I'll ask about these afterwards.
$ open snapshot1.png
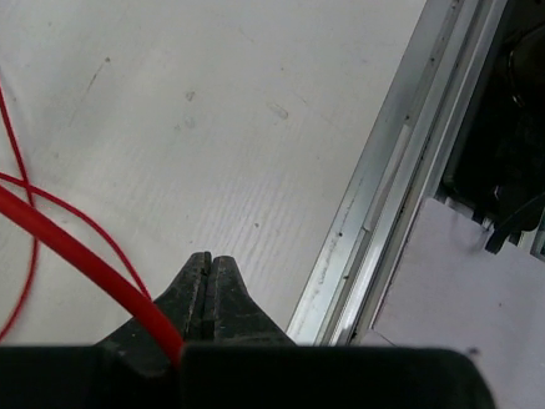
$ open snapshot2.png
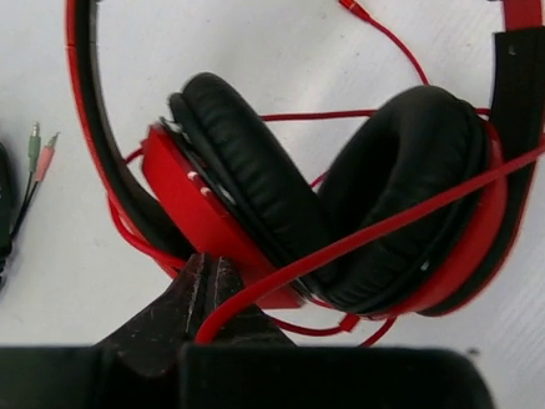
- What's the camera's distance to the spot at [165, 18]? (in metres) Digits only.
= 0.397
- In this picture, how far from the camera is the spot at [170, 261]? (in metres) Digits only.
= 0.168
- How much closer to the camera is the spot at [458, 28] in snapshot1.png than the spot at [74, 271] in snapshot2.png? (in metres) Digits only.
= 0.074
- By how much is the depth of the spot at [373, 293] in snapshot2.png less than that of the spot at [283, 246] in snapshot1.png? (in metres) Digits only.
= 0.113
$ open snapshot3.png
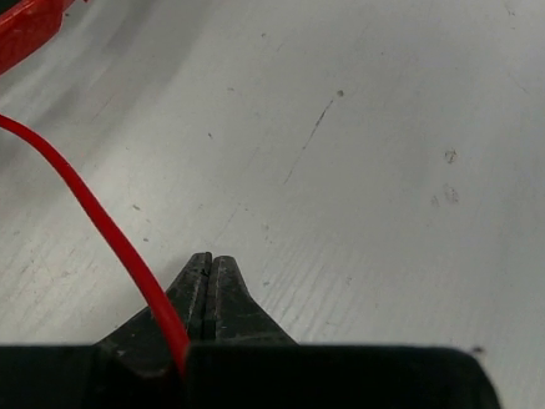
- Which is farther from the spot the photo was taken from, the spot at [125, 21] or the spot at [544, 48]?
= spot at [544, 48]
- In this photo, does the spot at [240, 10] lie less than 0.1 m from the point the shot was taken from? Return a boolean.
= false
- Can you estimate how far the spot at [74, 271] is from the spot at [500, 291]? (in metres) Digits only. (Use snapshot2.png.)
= 0.334
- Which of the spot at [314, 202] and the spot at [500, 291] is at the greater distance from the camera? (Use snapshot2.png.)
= spot at [500, 291]
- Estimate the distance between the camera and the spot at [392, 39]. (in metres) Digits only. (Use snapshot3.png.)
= 0.197
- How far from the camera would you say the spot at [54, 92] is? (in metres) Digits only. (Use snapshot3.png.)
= 0.151
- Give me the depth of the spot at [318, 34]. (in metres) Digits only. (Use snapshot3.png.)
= 0.187
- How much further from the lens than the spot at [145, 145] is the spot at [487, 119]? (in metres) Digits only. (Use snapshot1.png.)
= 0.061
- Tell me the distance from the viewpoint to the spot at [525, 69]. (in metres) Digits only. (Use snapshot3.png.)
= 0.214
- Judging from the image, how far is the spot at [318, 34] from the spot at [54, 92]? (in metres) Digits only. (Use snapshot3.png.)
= 0.098
